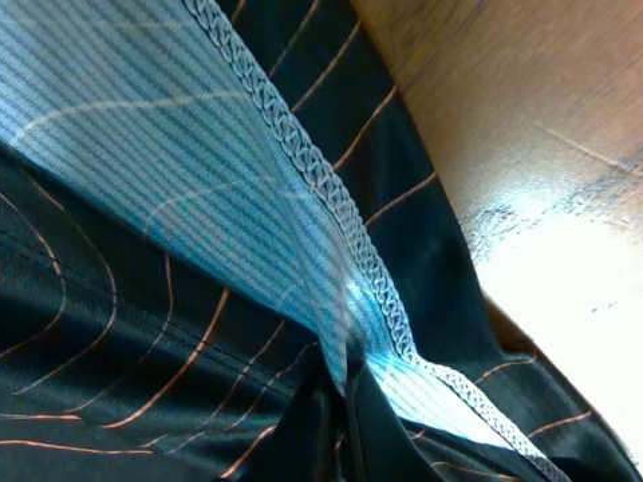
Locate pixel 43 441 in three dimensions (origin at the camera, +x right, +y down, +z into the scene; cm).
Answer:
(-7.7, 5.5, 12.2)

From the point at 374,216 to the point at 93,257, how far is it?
5.7cm

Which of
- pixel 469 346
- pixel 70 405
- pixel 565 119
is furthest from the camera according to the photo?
pixel 70 405

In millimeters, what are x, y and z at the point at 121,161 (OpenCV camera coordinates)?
(-35, -14, 78)

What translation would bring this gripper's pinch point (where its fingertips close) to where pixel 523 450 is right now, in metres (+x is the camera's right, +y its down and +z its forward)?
(0.045, 0.015, 0.006)

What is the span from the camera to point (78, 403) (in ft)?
0.357

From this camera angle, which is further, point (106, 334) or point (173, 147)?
point (106, 334)

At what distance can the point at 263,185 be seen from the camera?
0.249ft

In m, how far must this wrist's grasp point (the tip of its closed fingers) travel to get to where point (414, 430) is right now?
0.023

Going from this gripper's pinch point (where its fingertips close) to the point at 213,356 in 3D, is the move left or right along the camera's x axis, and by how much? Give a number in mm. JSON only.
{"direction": "left", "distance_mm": 27}

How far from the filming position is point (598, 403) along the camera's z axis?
92 mm

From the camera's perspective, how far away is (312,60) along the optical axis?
0.212 feet

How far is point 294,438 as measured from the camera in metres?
0.063

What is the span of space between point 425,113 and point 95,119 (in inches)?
2.17

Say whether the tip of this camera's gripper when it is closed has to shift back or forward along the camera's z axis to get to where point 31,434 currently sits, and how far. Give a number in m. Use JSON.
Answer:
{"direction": "forward", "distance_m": 0.026}

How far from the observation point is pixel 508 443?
101mm

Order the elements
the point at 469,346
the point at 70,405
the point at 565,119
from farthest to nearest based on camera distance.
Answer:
the point at 70,405, the point at 469,346, the point at 565,119

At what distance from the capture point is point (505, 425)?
0.097m

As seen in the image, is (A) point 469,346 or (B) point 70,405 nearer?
(A) point 469,346

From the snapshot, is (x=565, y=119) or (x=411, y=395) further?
(x=411, y=395)

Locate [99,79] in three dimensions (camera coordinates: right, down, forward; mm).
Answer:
(-36, -26, 71)

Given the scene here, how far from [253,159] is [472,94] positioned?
0.119ft

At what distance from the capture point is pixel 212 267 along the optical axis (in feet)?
0.287

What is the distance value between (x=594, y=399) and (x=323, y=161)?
0.078 metres

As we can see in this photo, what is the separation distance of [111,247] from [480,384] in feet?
0.267

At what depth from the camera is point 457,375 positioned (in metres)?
0.091
